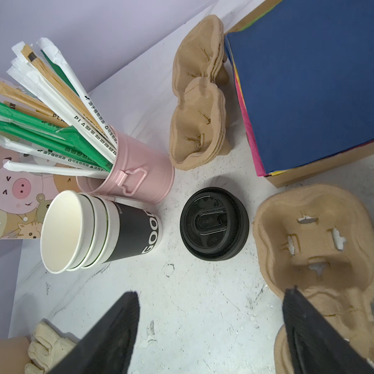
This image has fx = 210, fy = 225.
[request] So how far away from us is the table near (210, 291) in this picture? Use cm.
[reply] About 29.0cm.
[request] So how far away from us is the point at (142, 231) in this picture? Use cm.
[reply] About 31.6cm.
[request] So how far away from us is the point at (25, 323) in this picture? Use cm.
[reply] About 56.5cm.
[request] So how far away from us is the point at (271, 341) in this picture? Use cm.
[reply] About 23.5cm.
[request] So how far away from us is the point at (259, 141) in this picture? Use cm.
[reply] About 22.7cm.
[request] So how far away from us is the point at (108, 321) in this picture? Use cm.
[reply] About 7.8cm.
